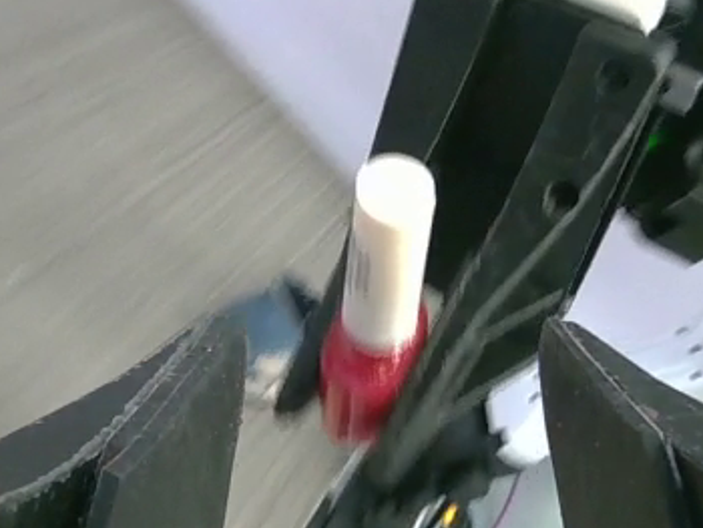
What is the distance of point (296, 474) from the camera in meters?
0.65

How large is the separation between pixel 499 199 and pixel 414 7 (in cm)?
5.9

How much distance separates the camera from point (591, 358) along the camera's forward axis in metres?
0.12

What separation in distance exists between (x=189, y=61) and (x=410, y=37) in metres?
0.64

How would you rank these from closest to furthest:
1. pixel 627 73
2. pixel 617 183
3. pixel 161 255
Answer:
1. pixel 627 73
2. pixel 617 183
3. pixel 161 255

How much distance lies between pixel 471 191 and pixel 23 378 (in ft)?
1.38

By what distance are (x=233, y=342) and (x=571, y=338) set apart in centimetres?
5.8

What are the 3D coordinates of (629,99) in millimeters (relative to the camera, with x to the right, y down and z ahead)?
(67, -40, 184)

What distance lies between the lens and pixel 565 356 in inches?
4.94

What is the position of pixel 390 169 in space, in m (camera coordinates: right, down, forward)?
(0.007, -0.017, 0.144)

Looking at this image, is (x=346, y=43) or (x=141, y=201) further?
(x=346, y=43)

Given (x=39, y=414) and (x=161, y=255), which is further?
(x=161, y=255)

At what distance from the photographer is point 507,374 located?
0.737 ft

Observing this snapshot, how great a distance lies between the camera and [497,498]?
77.7 cm

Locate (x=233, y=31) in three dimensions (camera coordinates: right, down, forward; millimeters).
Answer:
(-127, -253, 858)

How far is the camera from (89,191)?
25.66 inches

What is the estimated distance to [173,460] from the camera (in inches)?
4.11

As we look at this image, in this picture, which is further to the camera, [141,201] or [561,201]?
[141,201]

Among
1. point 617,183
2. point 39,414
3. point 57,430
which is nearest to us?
point 57,430

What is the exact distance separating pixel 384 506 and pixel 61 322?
0.30 m

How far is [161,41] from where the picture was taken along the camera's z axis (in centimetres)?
78.8

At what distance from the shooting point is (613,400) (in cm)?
9.8

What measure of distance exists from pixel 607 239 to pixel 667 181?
54.7 cm
